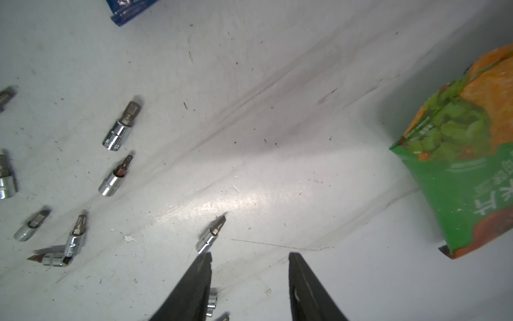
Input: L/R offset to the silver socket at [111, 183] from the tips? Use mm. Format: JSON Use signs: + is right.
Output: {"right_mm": -111}
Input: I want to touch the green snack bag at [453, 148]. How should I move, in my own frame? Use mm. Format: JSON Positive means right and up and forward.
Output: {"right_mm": 131, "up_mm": 42, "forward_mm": 46}
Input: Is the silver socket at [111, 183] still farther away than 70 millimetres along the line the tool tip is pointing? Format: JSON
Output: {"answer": false}
